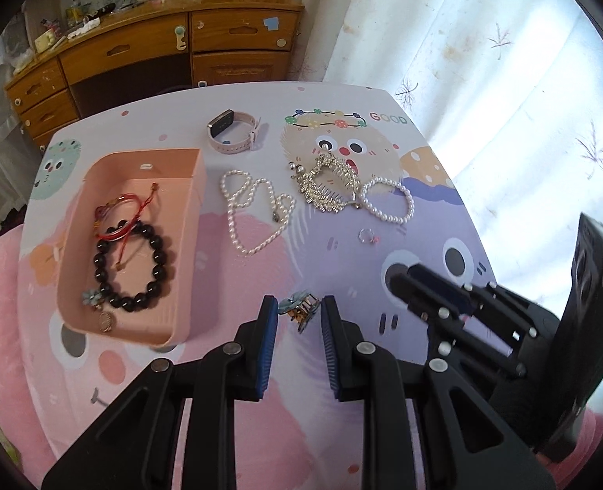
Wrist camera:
- how far is it the pink tray at <197, 194> to point <232, 236>
Give it in mm.
- Approximately 54 millimeters.
- how far is it the cartoon-printed cloth at <424, 233> to the pink watch at <234, 131>
Give it in mm.
- Approximately 278 millimeters.
- how far is it the gold hair comb at <330, 182> to the blue flower hair clip at <300, 306>
Give it in mm.
- Approximately 185 millimeters.
- how far is it point <357, 269> to point <433, 190>
Give it in mm.
- Approximately 190 millimeters.
- how far is it point <144, 68> to point <398, 51>
Give it in mm.
- Approximately 764 millimeters.
- how far is it point <307, 218> to point <385, 298>
Give it in mm.
- Approximately 119 millimeters.
